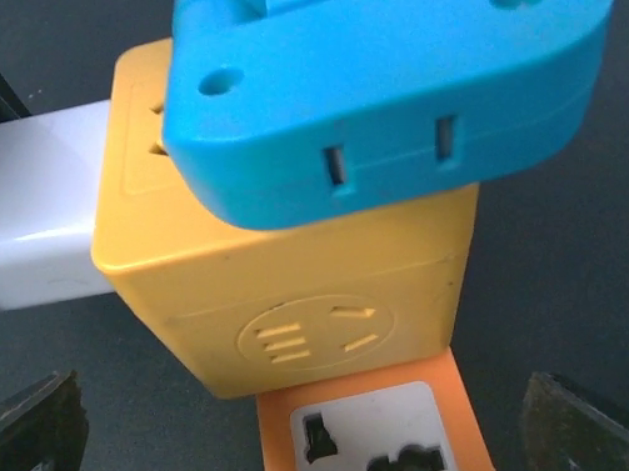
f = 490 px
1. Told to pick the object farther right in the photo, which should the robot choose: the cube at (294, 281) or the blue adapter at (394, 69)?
the blue adapter
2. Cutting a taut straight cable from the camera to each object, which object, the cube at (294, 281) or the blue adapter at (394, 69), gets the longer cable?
the cube
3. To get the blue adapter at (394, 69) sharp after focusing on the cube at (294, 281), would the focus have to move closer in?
yes
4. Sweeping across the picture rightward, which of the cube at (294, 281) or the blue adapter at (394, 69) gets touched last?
the blue adapter
